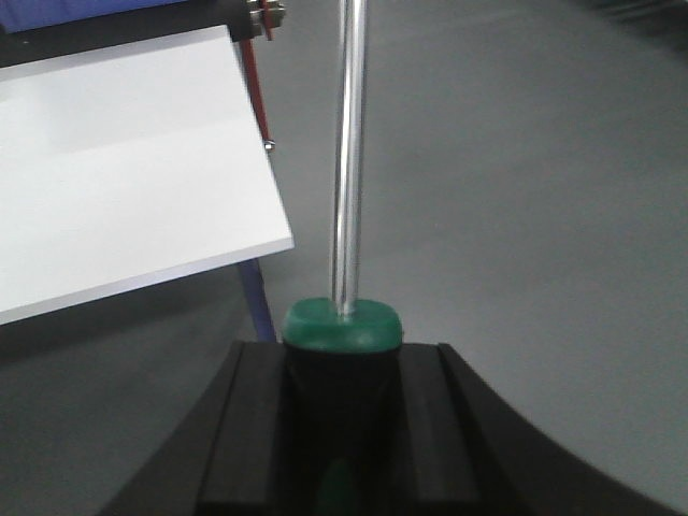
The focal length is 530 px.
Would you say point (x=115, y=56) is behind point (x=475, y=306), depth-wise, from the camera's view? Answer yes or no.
no

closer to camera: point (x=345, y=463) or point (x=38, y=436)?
point (x=345, y=463)

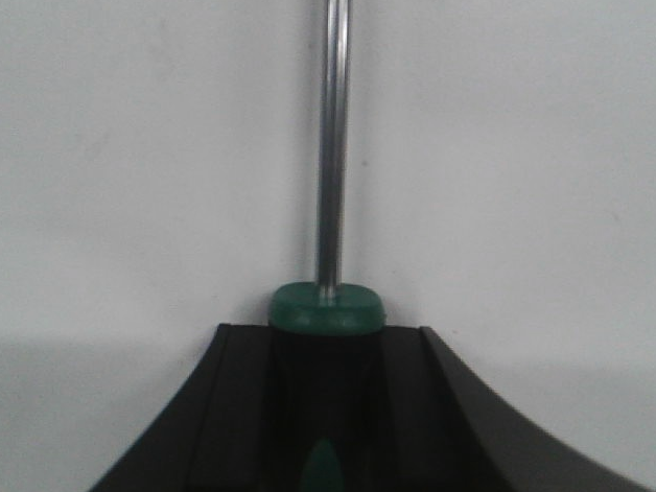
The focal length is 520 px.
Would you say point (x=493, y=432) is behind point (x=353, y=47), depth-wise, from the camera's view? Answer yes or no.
no

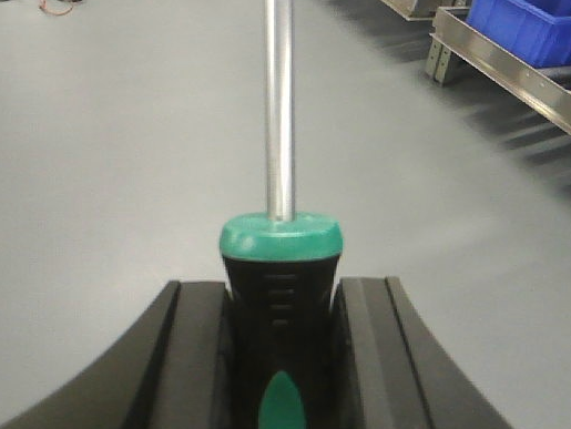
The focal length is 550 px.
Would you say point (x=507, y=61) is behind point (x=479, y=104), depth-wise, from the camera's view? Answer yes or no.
no

